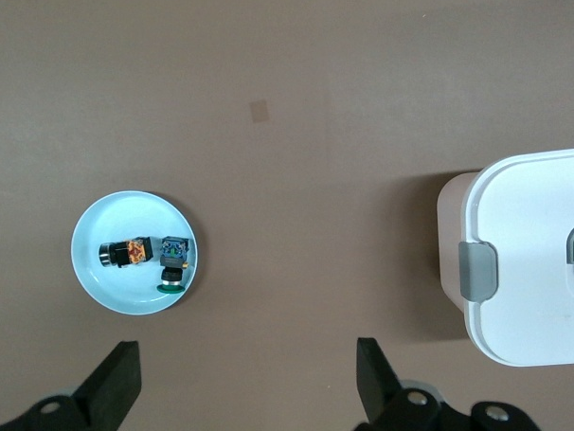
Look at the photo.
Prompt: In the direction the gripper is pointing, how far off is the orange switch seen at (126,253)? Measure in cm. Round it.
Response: roughly 35 cm

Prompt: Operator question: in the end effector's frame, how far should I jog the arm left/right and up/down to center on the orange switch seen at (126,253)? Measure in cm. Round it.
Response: left 20 cm, then down 3 cm

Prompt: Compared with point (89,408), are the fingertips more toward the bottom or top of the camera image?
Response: top

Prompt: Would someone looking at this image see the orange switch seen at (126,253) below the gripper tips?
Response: no

